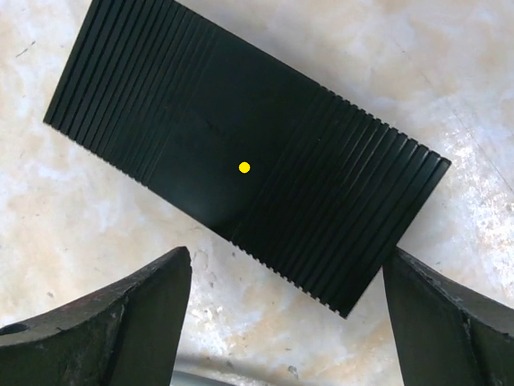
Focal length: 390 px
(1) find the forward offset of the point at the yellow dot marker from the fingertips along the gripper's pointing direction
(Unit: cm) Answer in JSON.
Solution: {"value_cm": 1.7}
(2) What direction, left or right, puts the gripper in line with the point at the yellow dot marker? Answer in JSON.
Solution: {"value": "left"}
